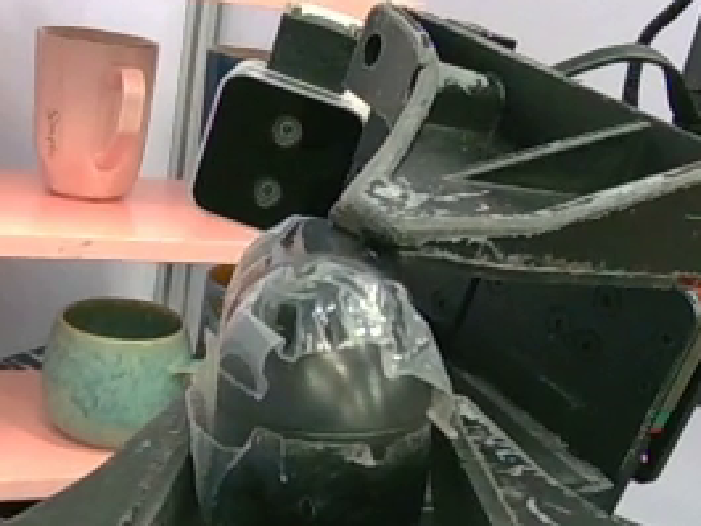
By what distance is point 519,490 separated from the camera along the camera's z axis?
10.5 centimetres

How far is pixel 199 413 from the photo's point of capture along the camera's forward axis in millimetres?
119

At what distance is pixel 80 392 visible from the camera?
707 mm

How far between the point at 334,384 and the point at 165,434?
26 mm

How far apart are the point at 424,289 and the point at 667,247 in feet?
0.233

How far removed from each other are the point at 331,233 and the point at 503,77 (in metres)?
0.093

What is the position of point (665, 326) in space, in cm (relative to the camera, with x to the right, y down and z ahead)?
(5.8, 1.2, 18.9)

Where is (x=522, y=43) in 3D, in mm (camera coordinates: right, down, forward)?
(142, -182, 862)

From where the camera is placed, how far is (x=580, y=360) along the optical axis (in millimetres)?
201

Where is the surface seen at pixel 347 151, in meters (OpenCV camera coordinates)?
(-0.001, -0.030, 0.280)

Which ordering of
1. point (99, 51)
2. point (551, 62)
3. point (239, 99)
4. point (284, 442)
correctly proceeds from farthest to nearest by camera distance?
point (551, 62), point (99, 51), point (239, 99), point (284, 442)

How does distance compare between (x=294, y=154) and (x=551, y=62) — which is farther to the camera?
(x=551, y=62)

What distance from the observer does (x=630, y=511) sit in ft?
2.909

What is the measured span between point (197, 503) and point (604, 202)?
7.7 centimetres

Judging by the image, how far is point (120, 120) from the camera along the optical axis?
69.1 cm

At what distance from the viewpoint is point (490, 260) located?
5.71 inches

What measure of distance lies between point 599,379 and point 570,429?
0.012m

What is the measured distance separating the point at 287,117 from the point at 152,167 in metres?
0.733

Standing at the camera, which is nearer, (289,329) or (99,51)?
(289,329)

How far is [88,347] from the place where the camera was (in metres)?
0.696

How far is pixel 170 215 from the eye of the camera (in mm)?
731

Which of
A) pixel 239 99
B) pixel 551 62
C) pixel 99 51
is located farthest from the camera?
pixel 551 62

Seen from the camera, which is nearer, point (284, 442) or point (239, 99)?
point (284, 442)
